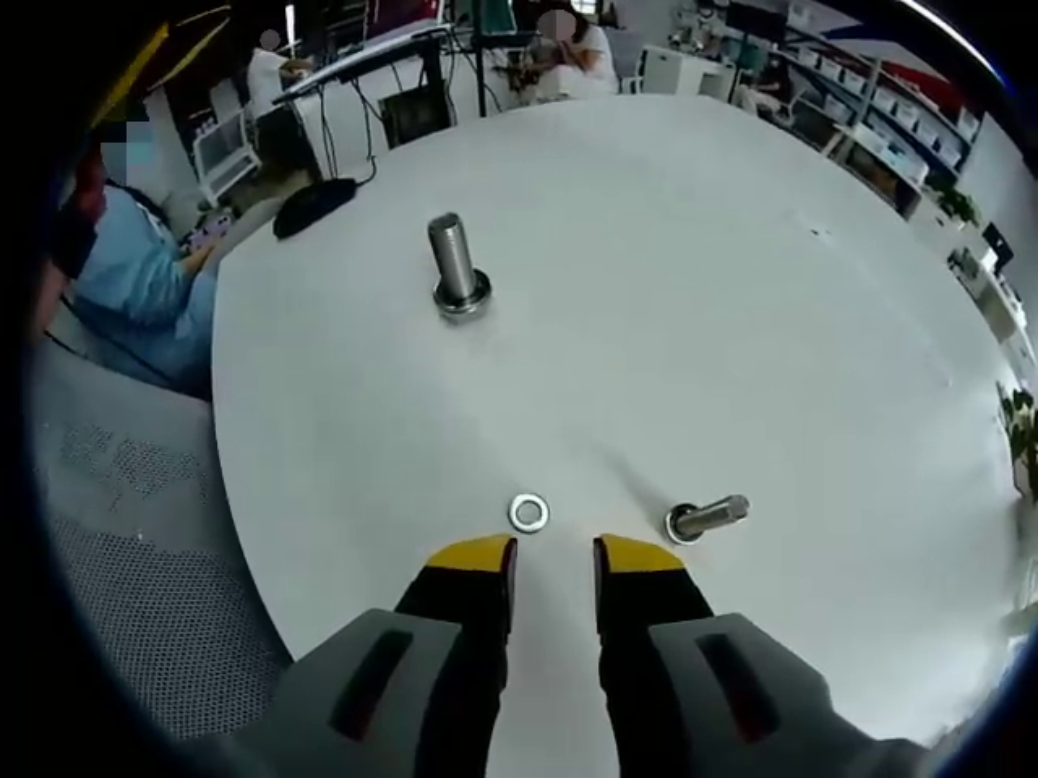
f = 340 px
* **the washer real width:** 2.0cm.
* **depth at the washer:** 15.3cm.
